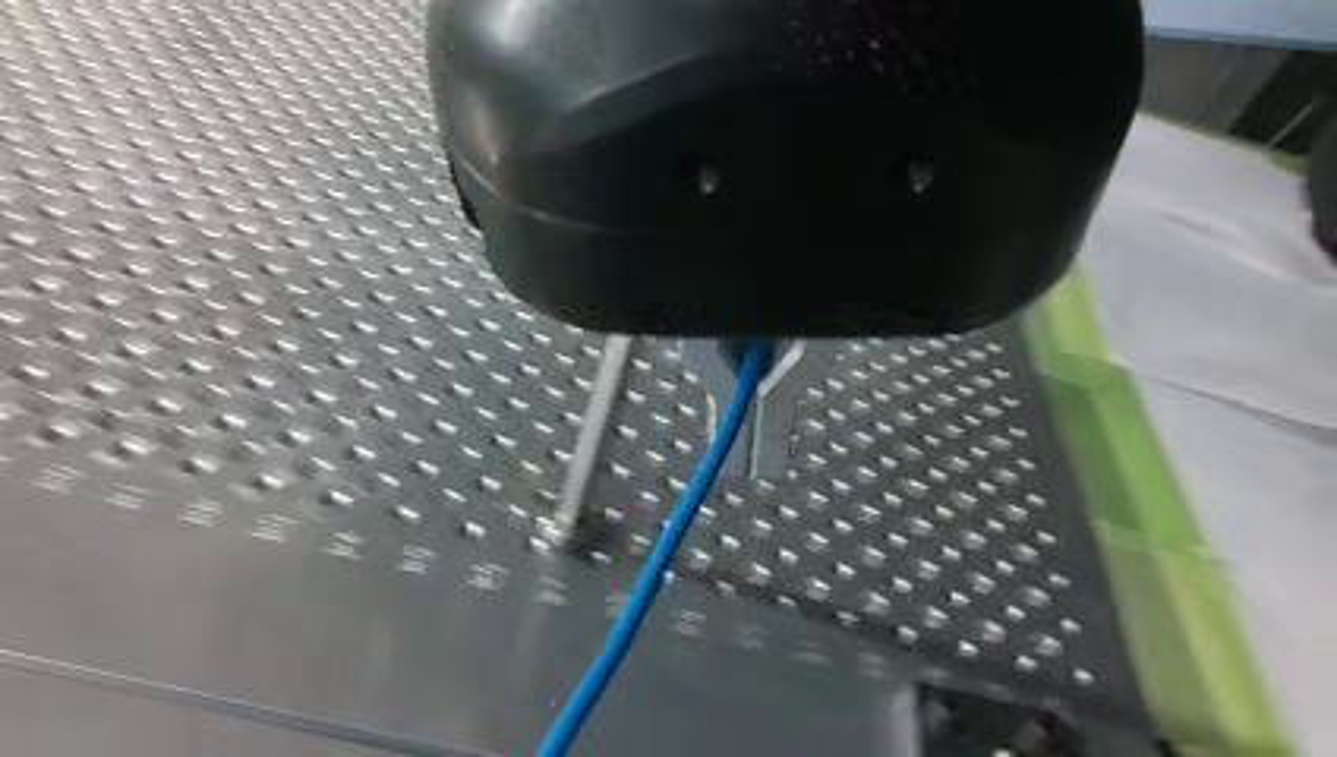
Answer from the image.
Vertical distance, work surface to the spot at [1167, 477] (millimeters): 0
